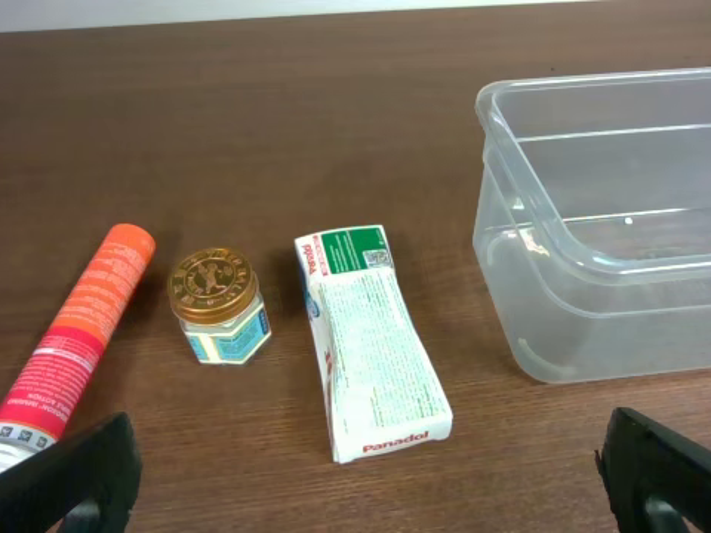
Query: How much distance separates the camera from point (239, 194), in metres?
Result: 0.346 m
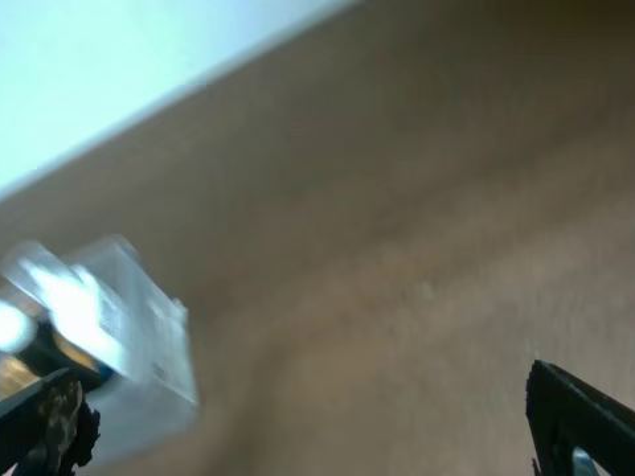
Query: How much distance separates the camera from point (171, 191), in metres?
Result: 0.509 m
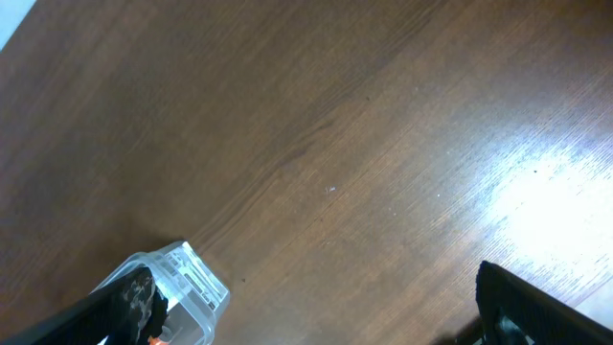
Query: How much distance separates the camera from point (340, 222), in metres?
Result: 0.410 m
